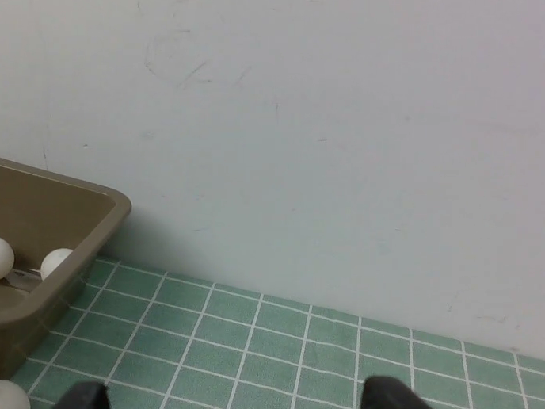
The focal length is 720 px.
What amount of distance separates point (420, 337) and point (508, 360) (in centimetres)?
8.0

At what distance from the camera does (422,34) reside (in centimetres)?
57.8

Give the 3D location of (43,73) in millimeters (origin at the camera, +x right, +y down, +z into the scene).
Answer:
(-204, -117, 635)

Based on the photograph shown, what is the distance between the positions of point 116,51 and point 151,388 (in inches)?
11.26

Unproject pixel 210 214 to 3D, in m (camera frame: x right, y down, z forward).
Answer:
(-0.058, 0.009, 0.673)

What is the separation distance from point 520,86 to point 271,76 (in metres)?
0.196

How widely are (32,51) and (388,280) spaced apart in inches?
15.04

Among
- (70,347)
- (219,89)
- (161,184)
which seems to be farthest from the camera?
(161,184)

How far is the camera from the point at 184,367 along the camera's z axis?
575 mm

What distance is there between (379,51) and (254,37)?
0.101 m

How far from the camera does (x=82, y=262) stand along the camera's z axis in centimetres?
52.8

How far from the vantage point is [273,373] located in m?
0.591

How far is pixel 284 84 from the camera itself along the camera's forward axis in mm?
610

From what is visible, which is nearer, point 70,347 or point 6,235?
point 70,347

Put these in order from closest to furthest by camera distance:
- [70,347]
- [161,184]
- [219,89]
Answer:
1. [70,347]
2. [219,89]
3. [161,184]

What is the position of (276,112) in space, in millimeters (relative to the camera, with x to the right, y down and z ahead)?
(3, -79, 621)

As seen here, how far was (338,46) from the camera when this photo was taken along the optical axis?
23.24 inches

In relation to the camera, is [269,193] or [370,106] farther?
[269,193]

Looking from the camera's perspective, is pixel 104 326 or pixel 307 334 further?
pixel 307 334

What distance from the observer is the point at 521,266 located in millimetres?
653

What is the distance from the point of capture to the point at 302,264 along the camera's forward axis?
0.682 meters

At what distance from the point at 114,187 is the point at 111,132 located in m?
0.055

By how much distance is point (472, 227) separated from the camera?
64.3cm
